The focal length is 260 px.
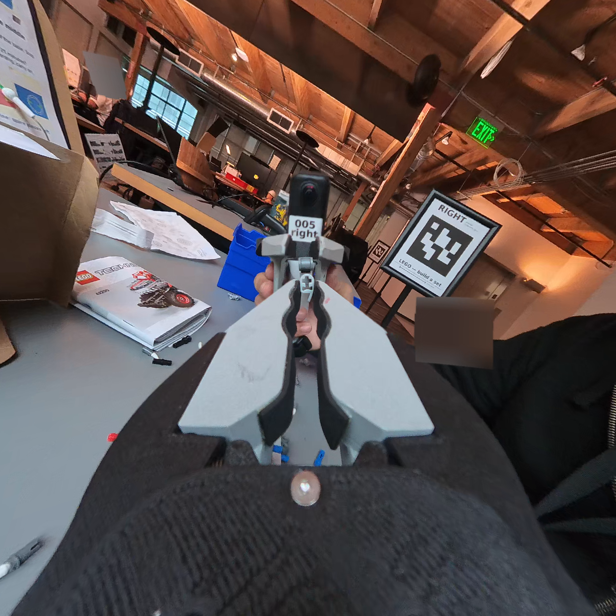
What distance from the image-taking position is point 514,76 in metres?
2.930

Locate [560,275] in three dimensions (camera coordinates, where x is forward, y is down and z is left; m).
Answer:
(4.748, -0.604, -4.630)

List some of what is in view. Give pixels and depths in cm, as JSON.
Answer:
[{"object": "blue bin", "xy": [241, 266], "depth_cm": 46.7}, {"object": "folded instruction booklet", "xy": [140, 300], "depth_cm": 28.2}, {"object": "grey table", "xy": [66, 393], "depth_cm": 18.1}]

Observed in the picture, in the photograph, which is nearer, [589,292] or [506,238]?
[589,292]

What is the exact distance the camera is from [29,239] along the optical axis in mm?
209

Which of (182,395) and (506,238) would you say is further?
(506,238)

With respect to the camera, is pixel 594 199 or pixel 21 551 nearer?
pixel 21 551

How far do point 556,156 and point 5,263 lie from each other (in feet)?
16.231

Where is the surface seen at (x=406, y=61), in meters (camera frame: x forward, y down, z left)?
(3.174, -3.032, -1.212)

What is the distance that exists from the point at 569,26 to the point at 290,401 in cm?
401.9

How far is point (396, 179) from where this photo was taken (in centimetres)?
367.6

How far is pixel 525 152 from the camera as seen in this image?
134.06 inches

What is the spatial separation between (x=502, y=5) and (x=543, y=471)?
3361 mm

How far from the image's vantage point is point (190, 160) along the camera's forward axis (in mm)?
934

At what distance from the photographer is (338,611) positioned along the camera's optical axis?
0.037 m

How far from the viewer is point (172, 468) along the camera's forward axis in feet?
0.185

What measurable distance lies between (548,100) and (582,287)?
2.962 m

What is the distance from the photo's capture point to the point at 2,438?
0.143 m
